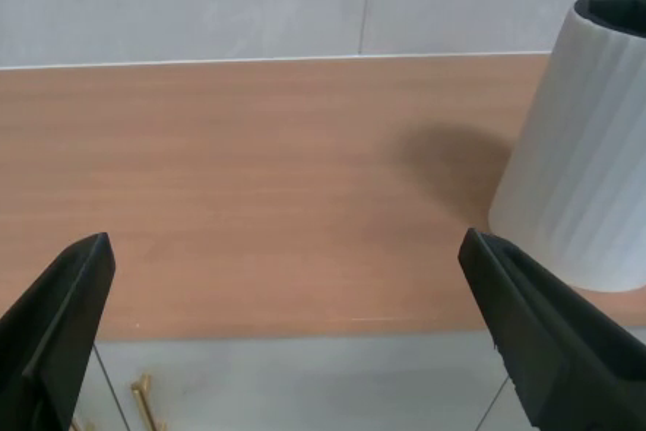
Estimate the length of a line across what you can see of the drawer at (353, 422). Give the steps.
Physical size ≈ 39.8 cm
Endpoints: (130, 429), (477, 419)
Apparent size = √((477 − 130)² + (429 − 419)²) = 347 px
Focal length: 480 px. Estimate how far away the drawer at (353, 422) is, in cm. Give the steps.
Distance from the camera = focal length × physical size ÷ apparent size = 480 × 39.8 ÷ 347 = 55.1 cm
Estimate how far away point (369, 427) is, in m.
0.548
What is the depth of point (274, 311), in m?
0.398
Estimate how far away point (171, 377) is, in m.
0.457
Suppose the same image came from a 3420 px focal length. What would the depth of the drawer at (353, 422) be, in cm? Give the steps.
Distance from the camera = focal length × physical size ÷ apparent size = 3420 × 39.8 ÷ 347 = 392.3 cm
